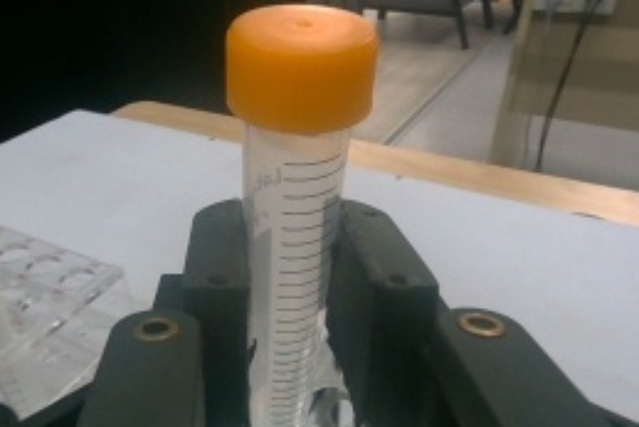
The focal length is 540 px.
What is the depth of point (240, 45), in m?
0.07
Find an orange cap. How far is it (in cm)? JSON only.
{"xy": [302, 48], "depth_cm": 6.2}
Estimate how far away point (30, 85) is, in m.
1.12
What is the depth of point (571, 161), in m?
1.92
